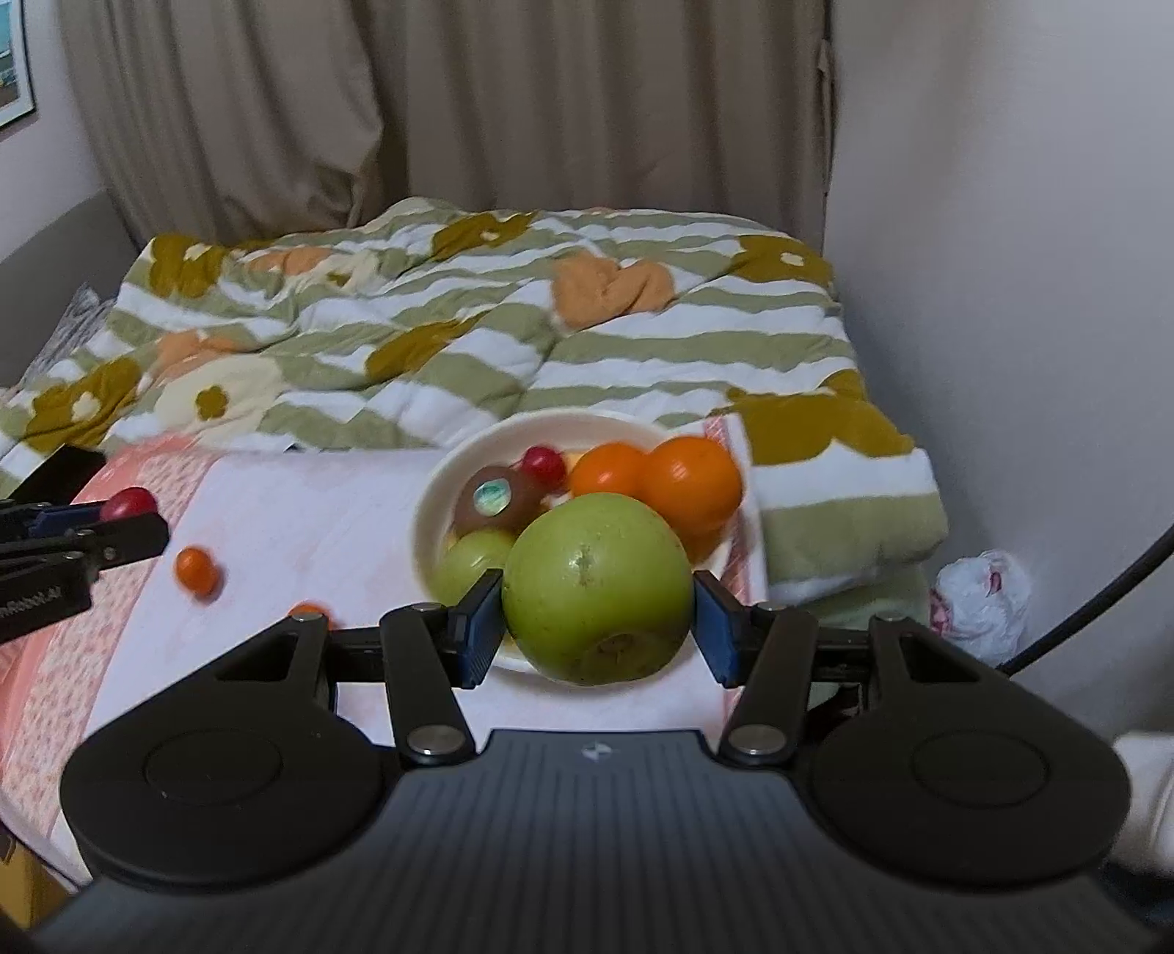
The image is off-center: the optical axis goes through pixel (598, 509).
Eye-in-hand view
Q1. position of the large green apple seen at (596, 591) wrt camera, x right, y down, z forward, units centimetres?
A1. 0.0, 2.8, 11.3

